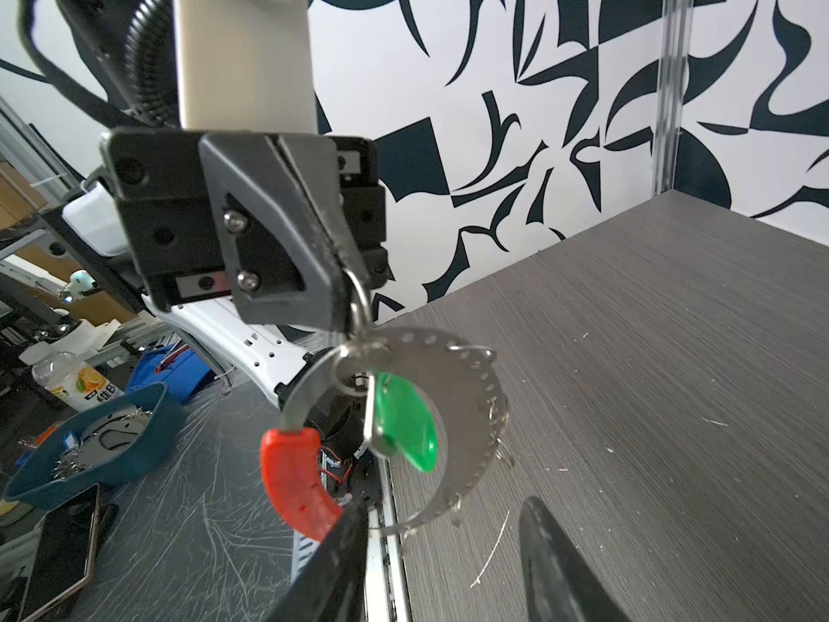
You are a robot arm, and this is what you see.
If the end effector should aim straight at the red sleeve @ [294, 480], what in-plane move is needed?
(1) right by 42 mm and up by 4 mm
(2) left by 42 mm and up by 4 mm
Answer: 2
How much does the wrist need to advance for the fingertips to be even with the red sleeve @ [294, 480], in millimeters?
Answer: 7 mm.
